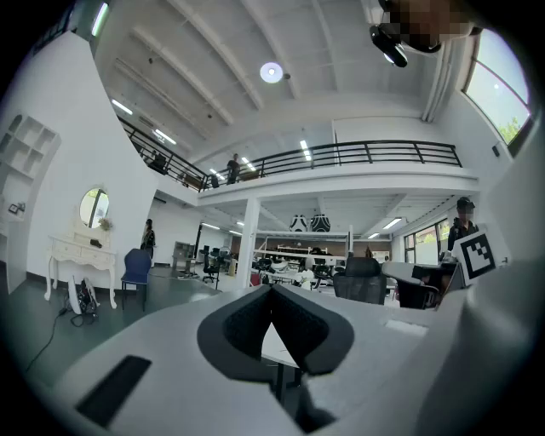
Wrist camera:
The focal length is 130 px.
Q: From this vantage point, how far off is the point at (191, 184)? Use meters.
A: About 4.24 meters.
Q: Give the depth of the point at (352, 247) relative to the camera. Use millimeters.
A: Roughly 1866 millimeters.
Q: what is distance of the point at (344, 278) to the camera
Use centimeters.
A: I'd estimate 95 centimeters.
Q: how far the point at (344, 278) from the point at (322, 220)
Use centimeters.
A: About 151 centimeters.
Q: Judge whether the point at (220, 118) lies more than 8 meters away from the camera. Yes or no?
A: No.
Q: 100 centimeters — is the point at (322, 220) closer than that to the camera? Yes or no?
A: No.
